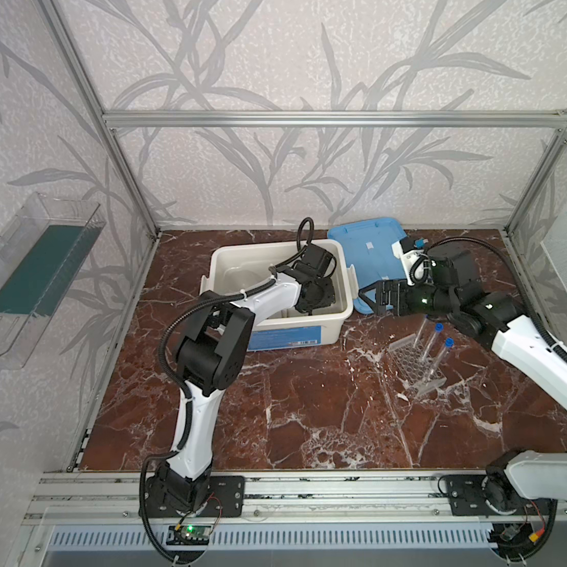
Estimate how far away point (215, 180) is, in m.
1.141
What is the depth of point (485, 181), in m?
1.152
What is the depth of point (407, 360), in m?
0.919
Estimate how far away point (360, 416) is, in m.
0.858
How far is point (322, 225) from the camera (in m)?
1.273
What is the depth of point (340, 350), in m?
0.963
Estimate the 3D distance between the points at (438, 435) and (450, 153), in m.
0.741
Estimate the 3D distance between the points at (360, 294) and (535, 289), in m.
0.702
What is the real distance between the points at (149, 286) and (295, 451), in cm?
62.5
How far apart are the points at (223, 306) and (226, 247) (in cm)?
38.5
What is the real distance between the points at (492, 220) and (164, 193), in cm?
107.2
